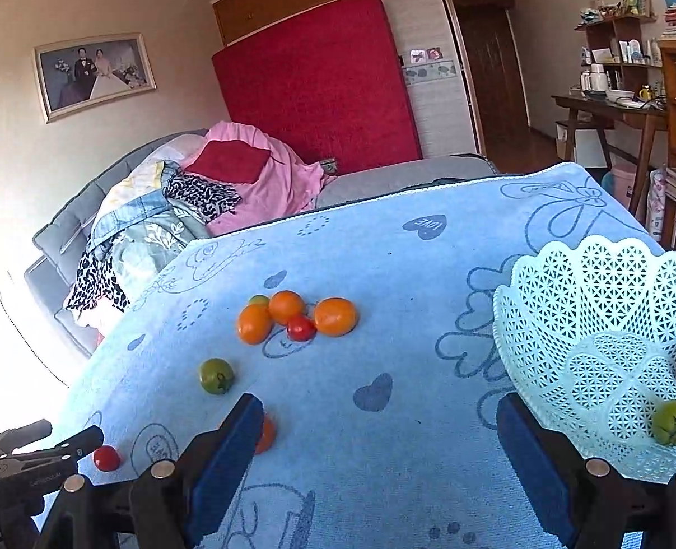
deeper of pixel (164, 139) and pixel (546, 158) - Pixel (546, 158)
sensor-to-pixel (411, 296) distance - 34 centimeters
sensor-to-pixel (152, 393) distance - 33 centimeters
